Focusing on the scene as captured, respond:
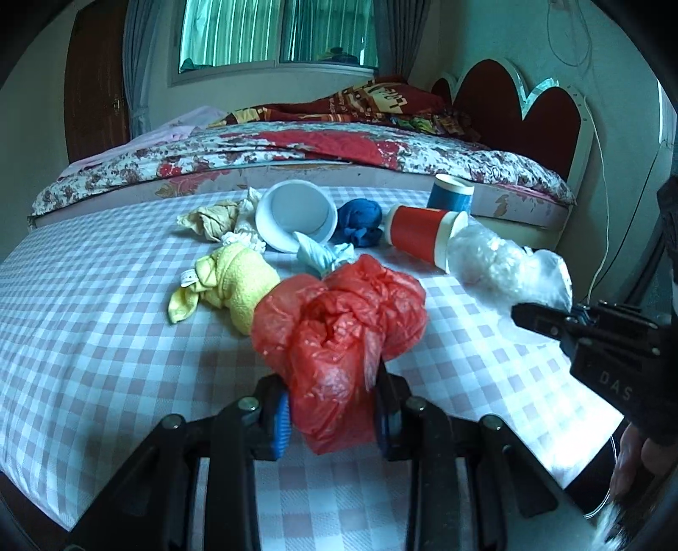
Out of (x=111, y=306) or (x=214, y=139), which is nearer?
(x=111, y=306)

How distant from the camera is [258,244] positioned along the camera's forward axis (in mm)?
268

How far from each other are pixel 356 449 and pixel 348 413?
5.9 cm

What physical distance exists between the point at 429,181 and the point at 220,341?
0.56 metres

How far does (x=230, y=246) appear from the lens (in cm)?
20.0

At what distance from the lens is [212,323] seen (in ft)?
0.65

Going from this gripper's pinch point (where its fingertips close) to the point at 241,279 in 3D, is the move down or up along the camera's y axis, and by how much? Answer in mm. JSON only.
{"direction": "up", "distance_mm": 42}

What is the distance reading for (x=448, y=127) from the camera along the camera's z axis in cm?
107.8

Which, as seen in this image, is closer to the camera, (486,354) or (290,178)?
(486,354)

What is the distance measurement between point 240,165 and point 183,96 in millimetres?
1657

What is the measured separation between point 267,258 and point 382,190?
301mm

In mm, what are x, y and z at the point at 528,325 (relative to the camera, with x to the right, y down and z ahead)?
(123, 23, 126)

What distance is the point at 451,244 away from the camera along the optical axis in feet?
0.54

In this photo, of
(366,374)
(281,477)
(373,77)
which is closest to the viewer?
(366,374)

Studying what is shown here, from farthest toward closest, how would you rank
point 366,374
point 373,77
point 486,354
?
point 373,77
point 486,354
point 366,374

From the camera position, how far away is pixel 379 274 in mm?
122

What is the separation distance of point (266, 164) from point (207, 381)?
460 mm

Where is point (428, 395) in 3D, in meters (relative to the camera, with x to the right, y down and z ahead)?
(0.066, 0.072, 0.157)

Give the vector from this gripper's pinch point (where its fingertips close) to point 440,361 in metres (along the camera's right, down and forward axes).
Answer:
(0.083, 0.020, 0.048)

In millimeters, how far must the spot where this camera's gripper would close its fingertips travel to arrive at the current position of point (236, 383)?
75

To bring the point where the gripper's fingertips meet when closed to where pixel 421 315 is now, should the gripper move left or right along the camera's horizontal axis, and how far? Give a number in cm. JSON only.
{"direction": "right", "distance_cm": 4.4}

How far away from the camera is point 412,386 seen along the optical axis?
0.16 meters

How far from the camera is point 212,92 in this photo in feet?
4.33

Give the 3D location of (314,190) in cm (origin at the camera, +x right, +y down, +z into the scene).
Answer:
(-1.6, -9.9, 24.8)

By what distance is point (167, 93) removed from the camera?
1221 millimetres

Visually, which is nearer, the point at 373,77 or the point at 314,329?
the point at 314,329

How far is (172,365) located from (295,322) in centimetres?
13.1
